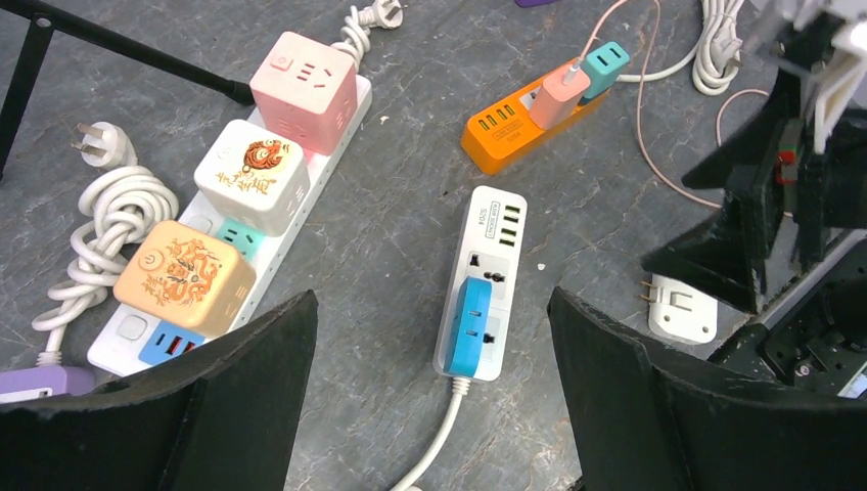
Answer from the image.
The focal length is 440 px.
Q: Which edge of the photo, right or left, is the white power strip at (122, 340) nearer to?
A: Left.
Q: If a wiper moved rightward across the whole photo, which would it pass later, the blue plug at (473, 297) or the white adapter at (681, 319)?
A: The white adapter.
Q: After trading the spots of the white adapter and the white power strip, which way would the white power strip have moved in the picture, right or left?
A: Right.
